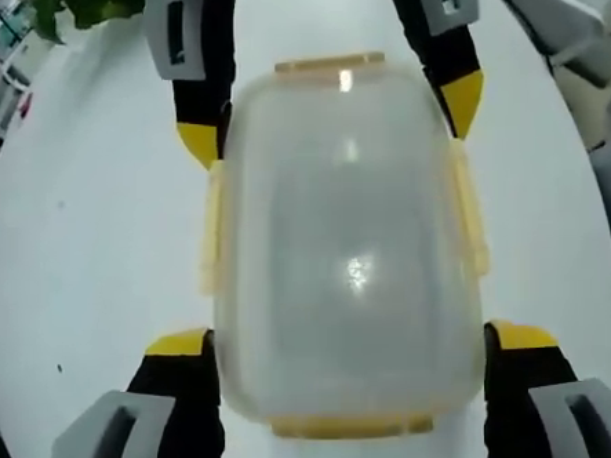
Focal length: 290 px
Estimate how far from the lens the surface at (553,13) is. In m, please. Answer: 0.342
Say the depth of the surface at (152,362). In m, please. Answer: 0.080
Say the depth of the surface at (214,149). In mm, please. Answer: 133
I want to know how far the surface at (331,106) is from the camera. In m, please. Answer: 0.141
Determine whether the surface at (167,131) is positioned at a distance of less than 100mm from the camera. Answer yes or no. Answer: no
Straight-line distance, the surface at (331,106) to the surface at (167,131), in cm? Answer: 20.5
